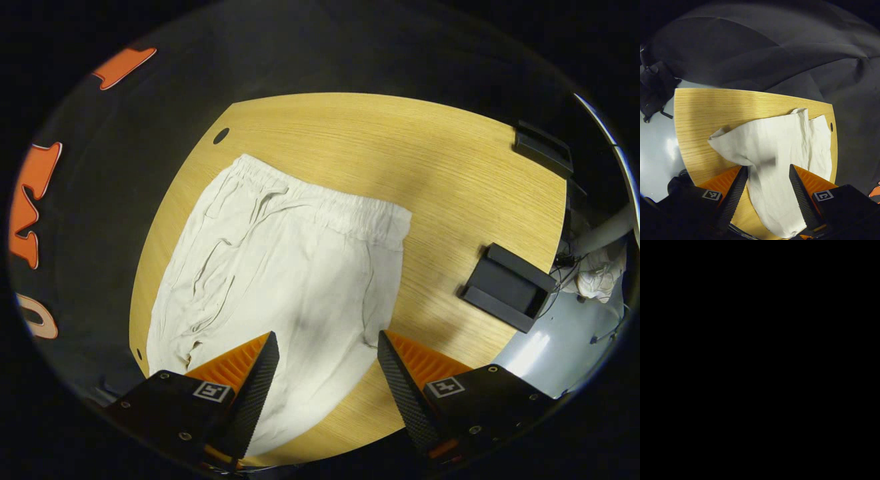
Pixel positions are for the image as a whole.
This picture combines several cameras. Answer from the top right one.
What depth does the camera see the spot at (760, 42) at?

~32.9 cm

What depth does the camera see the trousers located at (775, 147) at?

~16.5 cm

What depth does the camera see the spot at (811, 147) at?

~24.8 cm

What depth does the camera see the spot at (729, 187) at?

~7.8 cm

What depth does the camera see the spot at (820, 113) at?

~38.7 cm

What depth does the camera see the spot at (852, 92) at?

~44.3 cm

